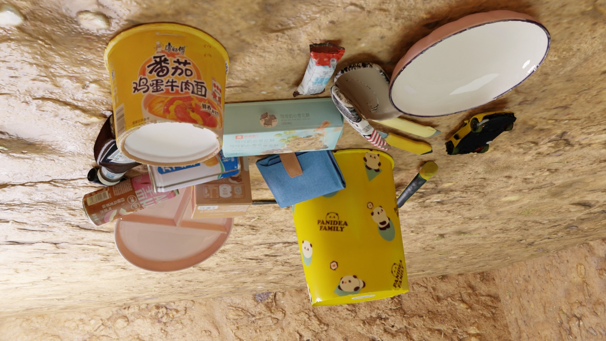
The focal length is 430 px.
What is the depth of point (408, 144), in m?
0.756
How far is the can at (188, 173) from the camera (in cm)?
68.0
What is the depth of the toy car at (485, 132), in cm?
74.3
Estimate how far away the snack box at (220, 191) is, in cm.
75.1
